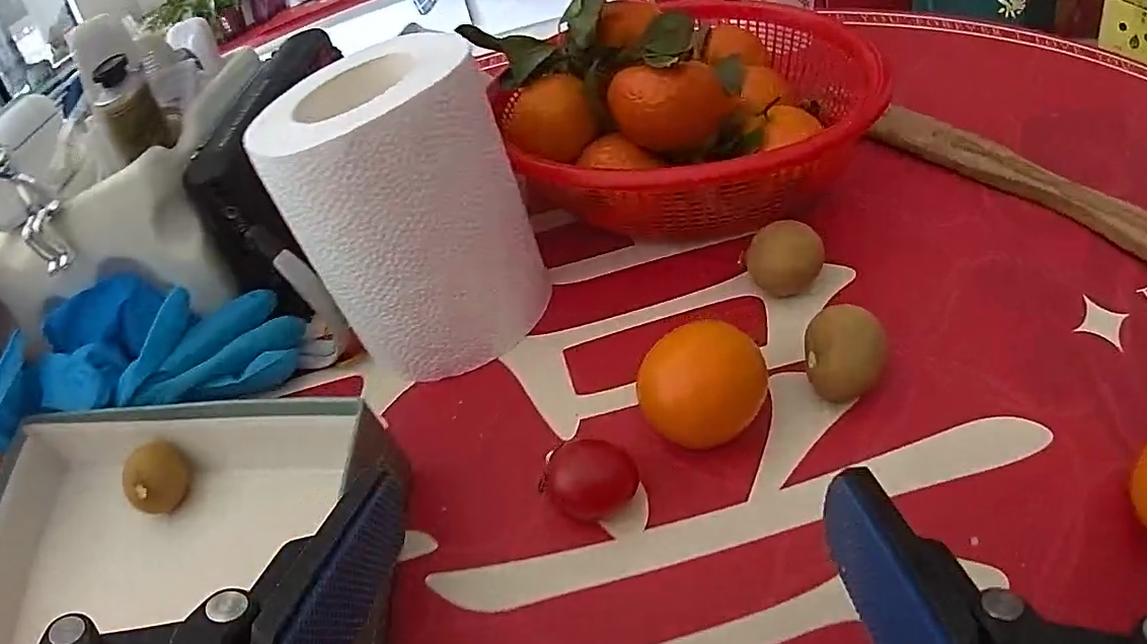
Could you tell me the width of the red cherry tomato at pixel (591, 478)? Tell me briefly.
Approximately 23 millimeters.
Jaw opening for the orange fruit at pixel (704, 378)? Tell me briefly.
Something like 35 millimeters.
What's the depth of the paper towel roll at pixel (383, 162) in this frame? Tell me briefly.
Roughly 157 millimeters from the viewpoint.
